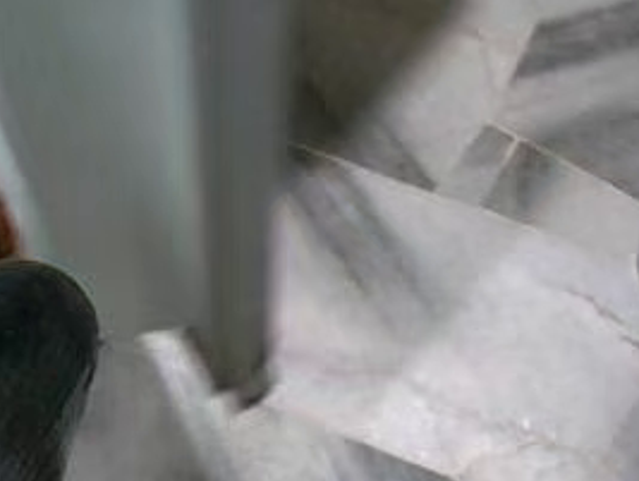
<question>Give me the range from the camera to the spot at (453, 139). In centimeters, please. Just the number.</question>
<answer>108.7</answer>
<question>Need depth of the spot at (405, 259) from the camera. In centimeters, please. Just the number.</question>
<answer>98.5</answer>
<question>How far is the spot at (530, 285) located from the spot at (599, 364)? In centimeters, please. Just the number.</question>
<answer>10.5</answer>
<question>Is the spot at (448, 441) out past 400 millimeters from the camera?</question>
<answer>yes</answer>
